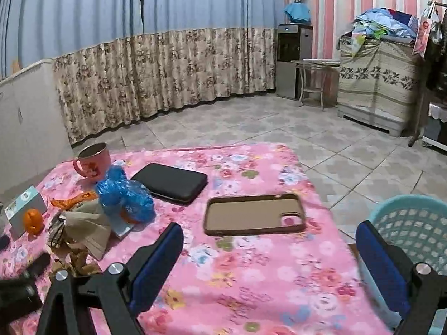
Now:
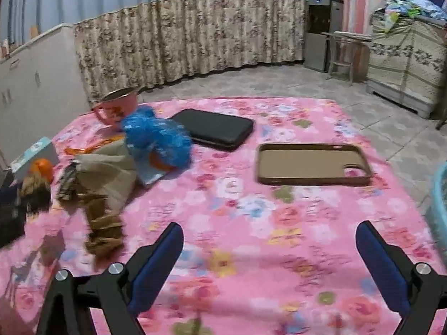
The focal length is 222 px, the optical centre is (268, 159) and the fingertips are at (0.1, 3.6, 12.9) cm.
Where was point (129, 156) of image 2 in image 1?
[104, 215]
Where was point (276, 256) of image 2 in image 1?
[212, 295]
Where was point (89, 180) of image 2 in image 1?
[74, 233]
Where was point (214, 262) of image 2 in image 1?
[169, 298]
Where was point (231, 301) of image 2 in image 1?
[180, 326]
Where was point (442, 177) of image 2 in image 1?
[382, 214]
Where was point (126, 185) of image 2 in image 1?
[104, 237]
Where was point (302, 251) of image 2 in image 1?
[233, 291]
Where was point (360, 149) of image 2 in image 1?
[299, 197]
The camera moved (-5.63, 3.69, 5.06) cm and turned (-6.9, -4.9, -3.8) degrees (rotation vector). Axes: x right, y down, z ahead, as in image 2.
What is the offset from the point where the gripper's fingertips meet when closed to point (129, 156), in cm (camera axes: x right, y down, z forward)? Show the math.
Same point in image 1: (104, 215)
Lens distortion: too large to triangulate
Depth: about 22.4 cm
Right of the camera: about -16.4 cm
Down from the camera: about -0.3 cm
Offset = (right, down, depth) - fingertips = (-16.4, -0.3, 22.4) - (0.1, 3.6, 12.9) = (-16.5, -3.9, 9.5) cm
Would the fingertips close on that exact spot? no
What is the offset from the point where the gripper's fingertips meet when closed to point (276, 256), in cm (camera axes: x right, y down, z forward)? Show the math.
Same point in image 1: (212, 295)
Lens distortion: too large to triangulate
Depth: about 16.9 cm
Right of the camera: about 0.7 cm
Down from the camera: about 8.0 cm
Offset = (right, down, depth) - fingertips = (0.7, 8.0, 16.9) - (0.1, 3.6, 12.9) = (0.6, 4.4, 4.0) cm
Would the fingertips close on that exact spot? no
